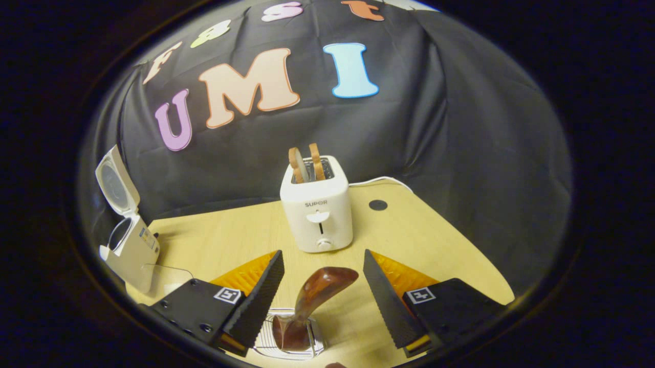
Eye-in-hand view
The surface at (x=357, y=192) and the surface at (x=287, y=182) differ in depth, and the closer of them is the surface at (x=287, y=182).
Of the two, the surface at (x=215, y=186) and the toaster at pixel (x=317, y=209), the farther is the surface at (x=215, y=186).
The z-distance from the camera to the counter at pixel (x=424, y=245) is 0.296 metres.
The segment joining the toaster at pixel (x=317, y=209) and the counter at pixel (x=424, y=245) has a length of 0.252 metres.
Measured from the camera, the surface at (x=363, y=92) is 0.498 metres away.
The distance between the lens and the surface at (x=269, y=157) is 0.597 metres.
